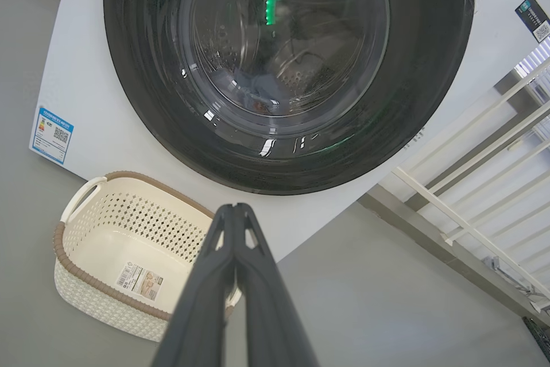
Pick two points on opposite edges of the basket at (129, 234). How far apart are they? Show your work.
Actual size ≈ 22.7 cm
Edge pixels: (94, 317), (153, 180)
Apparent size = sqrt((153 - 94)^2 + (317 - 180)^2) = 149 px
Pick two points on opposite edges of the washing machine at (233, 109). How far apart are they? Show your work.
Actual size ≈ 69.5 cm
Edge pixels: (36, 109), (464, 109)
Apparent size = 464 - 36 = 428 px
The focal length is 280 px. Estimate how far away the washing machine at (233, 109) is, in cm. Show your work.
Distance = focal length * actual size / apparent size = 280 * 69.5 / 428 = 45.5 cm
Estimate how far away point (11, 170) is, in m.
0.508
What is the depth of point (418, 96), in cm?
36.6
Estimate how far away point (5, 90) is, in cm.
61.2
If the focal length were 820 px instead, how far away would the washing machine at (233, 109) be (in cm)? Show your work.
Distance = focal length * actual size / apparent size = 820 * 69.5 / 428 = 133.2 cm
